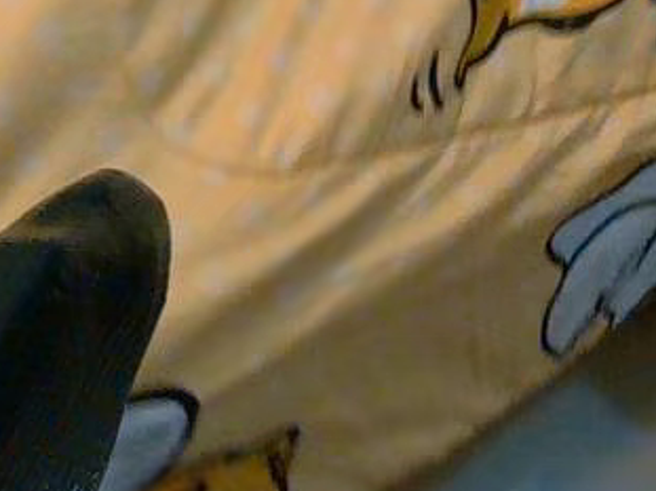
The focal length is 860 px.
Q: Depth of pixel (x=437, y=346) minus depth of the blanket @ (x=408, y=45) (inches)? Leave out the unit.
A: 3.7
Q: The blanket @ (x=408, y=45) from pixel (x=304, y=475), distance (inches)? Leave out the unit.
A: 8.8
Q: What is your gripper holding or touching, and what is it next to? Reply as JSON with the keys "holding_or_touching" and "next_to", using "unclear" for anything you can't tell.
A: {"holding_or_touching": "unclear", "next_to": "yellowish printed fabric"}
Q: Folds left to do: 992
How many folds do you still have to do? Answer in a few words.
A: 992 folds
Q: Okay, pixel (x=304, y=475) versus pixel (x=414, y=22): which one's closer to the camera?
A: pixel (x=414, y=22)
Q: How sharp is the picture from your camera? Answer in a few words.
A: Soft and somewhat blurry
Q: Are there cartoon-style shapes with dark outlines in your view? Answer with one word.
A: Yes
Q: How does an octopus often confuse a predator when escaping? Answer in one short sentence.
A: It squirts a cloud of dark ink.
